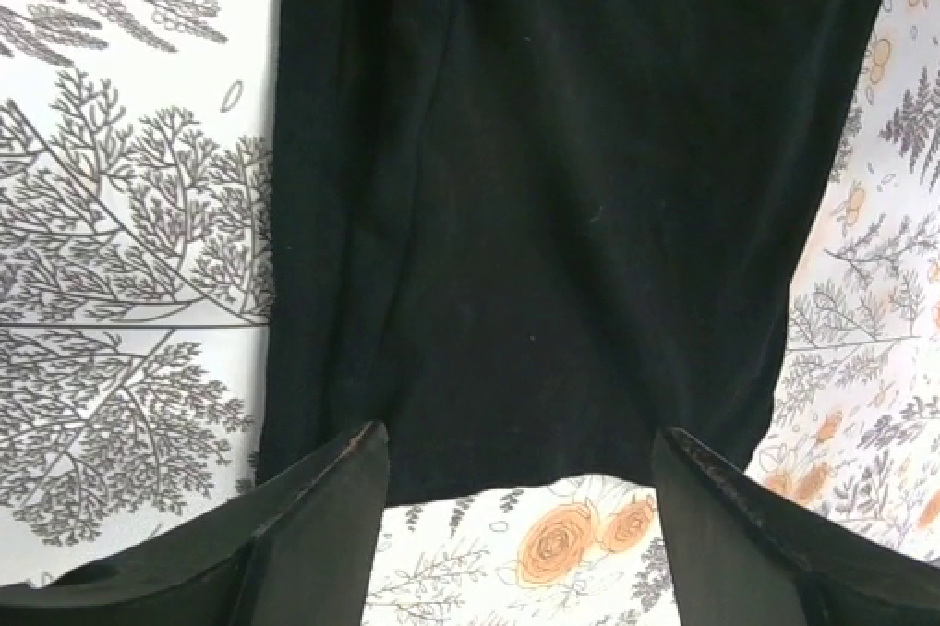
**Distance of the black fabric seen at [562, 115] from the gripper fingertips? Report lengths in centimeters.**
9.1

